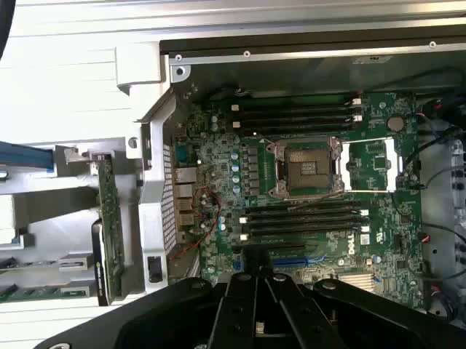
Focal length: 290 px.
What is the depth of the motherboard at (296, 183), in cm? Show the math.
Real span ~ 23.0 cm
Edges: (294, 97), (300, 279)
Apparent span = sqrt((300 - 294)**2 + (279 - 97)**2) = 182 px
Distance from the camera = focal length * real span / apparent span = 290 * 23.0 / 182 = 36.6 cm
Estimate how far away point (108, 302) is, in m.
0.301
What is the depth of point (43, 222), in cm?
37.3
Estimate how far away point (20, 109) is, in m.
0.377
